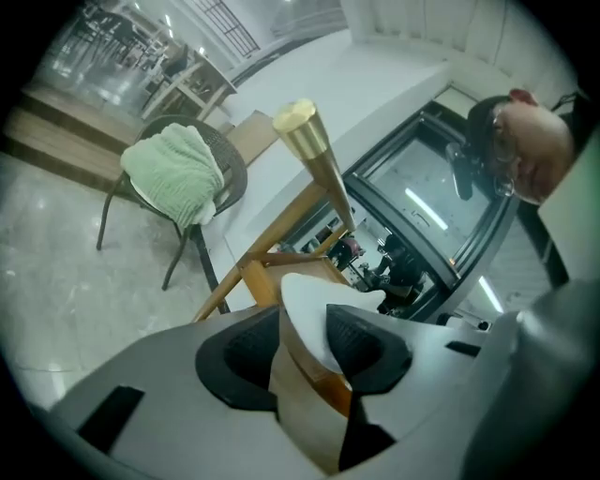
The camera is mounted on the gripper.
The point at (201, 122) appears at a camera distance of 51.2cm.
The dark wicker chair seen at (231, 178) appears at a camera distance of 70.9cm.
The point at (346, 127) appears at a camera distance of 56.6cm.
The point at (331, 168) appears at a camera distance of 11.1cm.
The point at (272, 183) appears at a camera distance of 67.6cm.
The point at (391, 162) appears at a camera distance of 87.6cm.
